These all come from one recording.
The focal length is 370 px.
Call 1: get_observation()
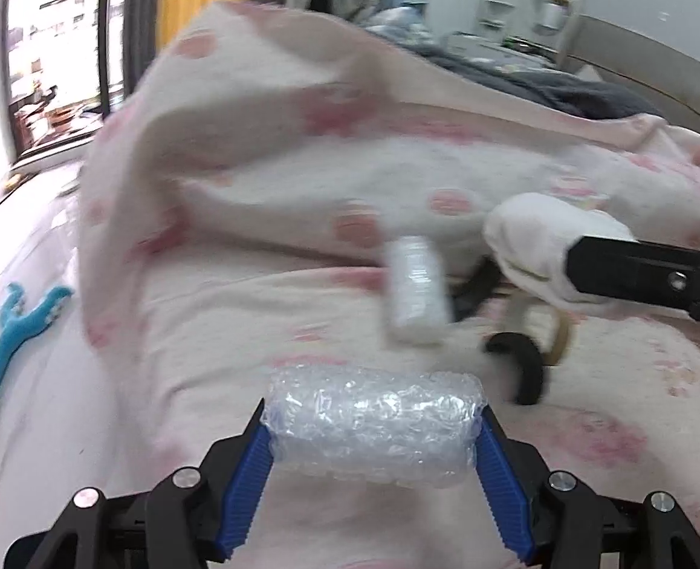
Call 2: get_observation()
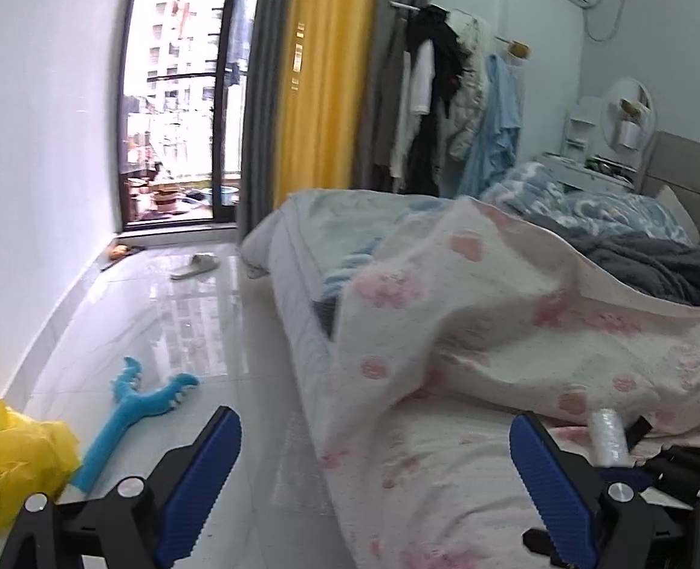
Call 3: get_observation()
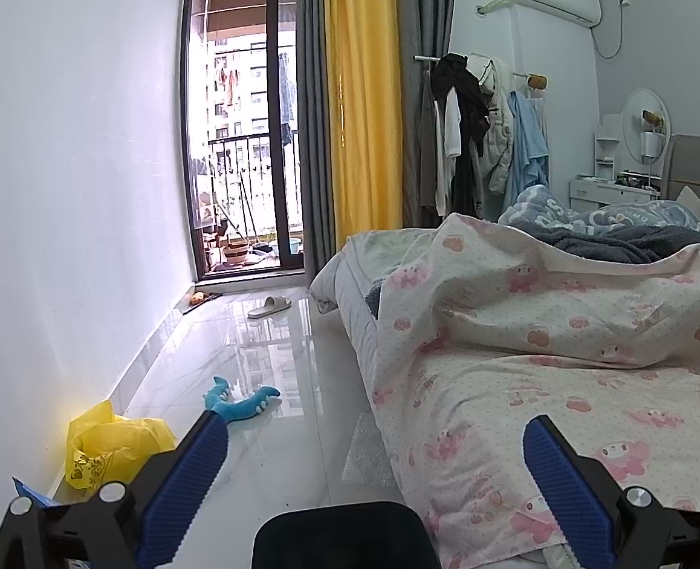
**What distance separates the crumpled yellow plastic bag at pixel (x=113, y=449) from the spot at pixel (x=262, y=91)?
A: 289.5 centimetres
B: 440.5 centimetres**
A: 289.5 centimetres

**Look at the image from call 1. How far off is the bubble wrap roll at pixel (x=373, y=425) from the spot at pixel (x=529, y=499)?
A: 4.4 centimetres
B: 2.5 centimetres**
A: 4.4 centimetres

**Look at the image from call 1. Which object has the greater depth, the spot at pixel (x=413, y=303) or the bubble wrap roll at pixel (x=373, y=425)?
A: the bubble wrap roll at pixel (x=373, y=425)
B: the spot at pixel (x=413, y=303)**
B: the spot at pixel (x=413, y=303)

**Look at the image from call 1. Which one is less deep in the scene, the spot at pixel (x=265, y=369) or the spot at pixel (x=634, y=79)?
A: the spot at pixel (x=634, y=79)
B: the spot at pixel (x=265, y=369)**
B: the spot at pixel (x=265, y=369)

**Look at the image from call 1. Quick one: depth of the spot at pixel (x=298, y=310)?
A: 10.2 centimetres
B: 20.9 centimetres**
B: 20.9 centimetres

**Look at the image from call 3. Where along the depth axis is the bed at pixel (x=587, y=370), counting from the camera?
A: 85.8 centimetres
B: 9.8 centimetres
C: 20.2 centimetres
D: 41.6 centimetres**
D: 41.6 centimetres

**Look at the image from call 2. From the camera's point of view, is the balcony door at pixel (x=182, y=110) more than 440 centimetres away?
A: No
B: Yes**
A: No

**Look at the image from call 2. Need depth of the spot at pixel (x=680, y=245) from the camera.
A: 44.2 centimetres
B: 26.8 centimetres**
A: 44.2 centimetres

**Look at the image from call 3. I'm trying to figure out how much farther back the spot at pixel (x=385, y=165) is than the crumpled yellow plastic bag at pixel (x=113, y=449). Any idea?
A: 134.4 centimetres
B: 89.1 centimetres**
A: 134.4 centimetres

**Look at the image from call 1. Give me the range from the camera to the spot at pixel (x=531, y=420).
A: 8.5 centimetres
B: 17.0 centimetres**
B: 17.0 centimetres

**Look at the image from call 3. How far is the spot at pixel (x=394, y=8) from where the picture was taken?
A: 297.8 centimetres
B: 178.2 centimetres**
B: 178.2 centimetres

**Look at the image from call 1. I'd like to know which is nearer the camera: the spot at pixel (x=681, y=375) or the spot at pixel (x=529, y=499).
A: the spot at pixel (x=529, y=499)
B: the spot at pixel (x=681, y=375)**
A: the spot at pixel (x=529, y=499)

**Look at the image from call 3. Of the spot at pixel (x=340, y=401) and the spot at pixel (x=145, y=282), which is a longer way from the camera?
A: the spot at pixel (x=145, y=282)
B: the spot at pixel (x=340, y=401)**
A: the spot at pixel (x=145, y=282)

